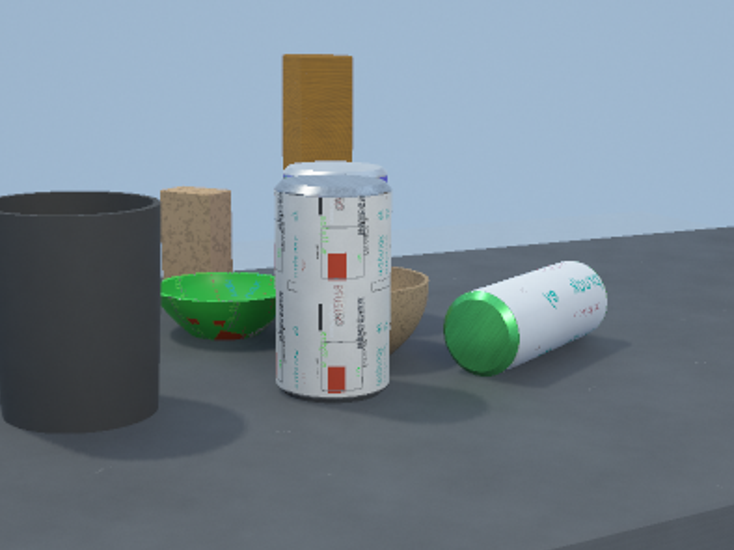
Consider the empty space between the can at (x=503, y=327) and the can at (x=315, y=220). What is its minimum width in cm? 4.5 cm
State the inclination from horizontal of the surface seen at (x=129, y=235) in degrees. 88°
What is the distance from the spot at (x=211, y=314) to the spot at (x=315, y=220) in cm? 16.3 cm
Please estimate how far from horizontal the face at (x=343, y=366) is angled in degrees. 90°
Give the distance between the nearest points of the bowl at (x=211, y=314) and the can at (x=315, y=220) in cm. 7.3 cm
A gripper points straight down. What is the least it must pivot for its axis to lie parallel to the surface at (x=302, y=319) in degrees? 0°
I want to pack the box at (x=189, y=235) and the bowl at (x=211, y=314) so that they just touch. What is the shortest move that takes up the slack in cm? 6.0 cm
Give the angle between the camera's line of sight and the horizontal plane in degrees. 11°
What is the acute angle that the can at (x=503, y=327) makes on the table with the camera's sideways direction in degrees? 54°
